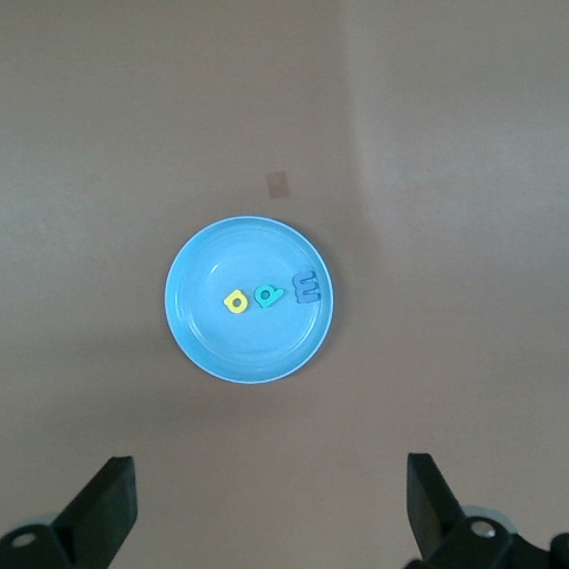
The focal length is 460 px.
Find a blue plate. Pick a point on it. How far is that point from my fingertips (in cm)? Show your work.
Where the fingertips would meet: pixel (273, 463), depth ≈ 16.4 cm
Blue plate: pixel (203, 344), depth ≈ 56.0 cm
Ahead = object depth - fingertip depth = 56.0 - 16.4 = 39.6 cm
Right of the fingertips ≈ -11.0 cm
Down from the fingertips ≈ 0.4 cm
Straight-line distance = √(ahead² + right² + down²) = √(39.6² + (-11.0)² + 0.4²) = 41.1 cm
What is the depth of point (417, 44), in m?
0.528
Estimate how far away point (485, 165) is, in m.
0.540
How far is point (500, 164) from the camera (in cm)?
53.9
